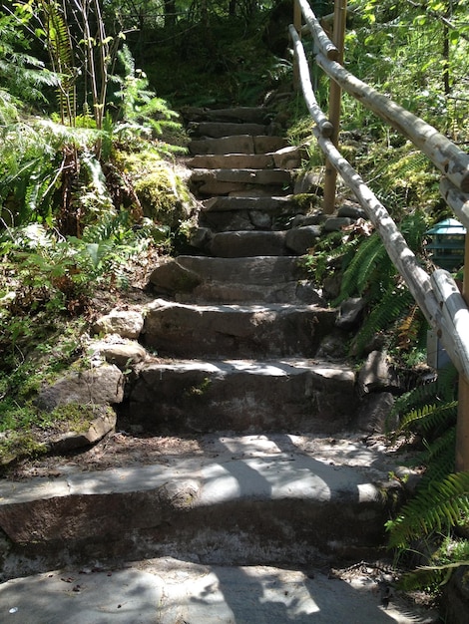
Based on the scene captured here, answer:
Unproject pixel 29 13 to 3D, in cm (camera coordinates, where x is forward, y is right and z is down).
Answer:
(431, -163, -237)

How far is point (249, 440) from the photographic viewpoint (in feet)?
10.5

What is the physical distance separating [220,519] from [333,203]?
3365mm

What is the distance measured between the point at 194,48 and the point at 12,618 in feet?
31.3

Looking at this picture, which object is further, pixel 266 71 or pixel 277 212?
pixel 266 71

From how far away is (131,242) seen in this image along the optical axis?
4.04 m

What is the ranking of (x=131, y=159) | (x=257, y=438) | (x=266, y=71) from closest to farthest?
(x=257, y=438) → (x=131, y=159) → (x=266, y=71)

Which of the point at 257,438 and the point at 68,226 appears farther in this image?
the point at 68,226

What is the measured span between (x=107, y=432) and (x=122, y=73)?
665cm

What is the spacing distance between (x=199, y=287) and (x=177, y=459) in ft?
6.09

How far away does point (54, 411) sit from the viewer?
2.94 m

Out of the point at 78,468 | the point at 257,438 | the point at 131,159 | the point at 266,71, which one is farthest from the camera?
the point at 266,71

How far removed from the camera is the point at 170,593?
6.96 feet

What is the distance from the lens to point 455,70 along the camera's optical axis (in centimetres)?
527

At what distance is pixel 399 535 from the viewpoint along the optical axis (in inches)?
81.1

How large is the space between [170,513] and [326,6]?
311 inches

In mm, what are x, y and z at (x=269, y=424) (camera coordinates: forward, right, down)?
(3369, 220, 697)

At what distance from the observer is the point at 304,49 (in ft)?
25.7

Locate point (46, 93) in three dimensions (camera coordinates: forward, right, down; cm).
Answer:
(748, -260, -302)

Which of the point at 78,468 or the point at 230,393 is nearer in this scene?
the point at 78,468

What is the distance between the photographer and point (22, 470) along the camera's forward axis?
2660 mm

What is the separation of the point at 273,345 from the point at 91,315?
1.28 metres

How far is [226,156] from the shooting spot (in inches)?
247
